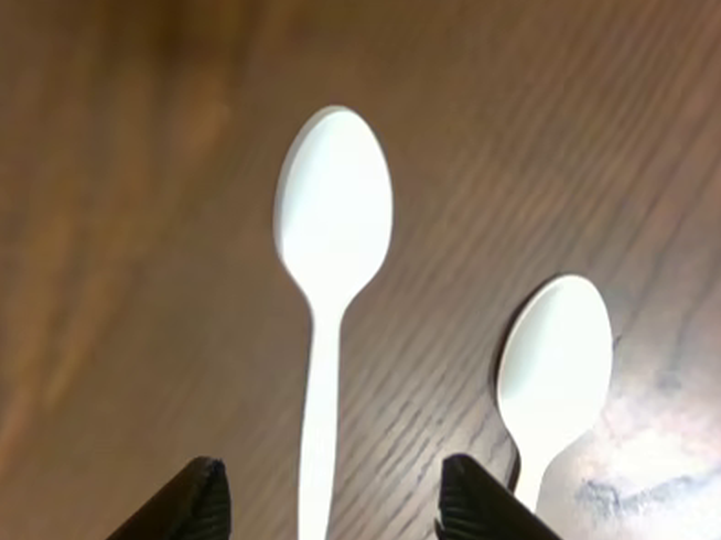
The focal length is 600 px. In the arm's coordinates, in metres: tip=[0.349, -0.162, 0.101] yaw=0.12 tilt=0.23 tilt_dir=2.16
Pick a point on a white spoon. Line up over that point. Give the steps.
White spoon: at (335, 204)
Going straight down, the gripper lands at: (360, 314)
Offset right in the picture ≈ -0.008 m
Offset up in the picture ≈ 0.038 m
Picture right, in the arm's axes = (cos(yaw), sin(yaw)) = (cos(0.12), sin(0.12)) = (0.993, 0.120)
Picture up, in the arm's axes = (-sin(yaw), cos(yaw)) = (-0.120, 0.993)
Move = offset right × picture right + offset up × picture up = -0.008 × (0.993, 0.120) + 0.038 × (-0.120, 0.993) = (-0.013, 0.037) m
New position = tip + move = (0.349, -0.162) + (-0.013, 0.037) = (0.336, -0.125) m
Length of the move = √((-0.013)² + 0.037²) = 0.039 m
Lined up before moving (within 0.02 m)? 0.039 ≥ 0.02, so no
